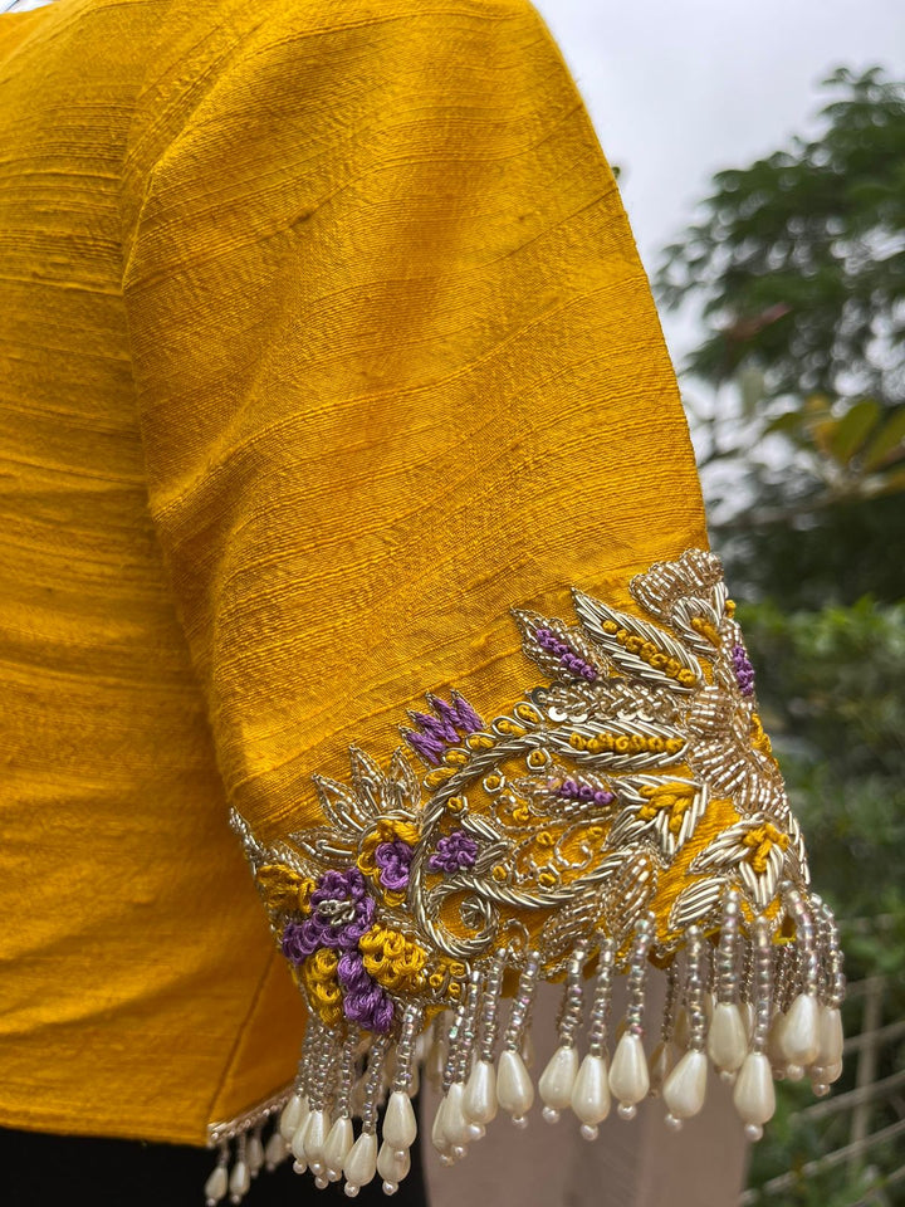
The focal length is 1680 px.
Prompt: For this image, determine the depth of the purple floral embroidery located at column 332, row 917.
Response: 37.3 centimeters.

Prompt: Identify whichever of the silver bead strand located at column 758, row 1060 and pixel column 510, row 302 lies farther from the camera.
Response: Pixel column 510, row 302.

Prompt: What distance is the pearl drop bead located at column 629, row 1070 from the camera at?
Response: 34.8 centimeters.

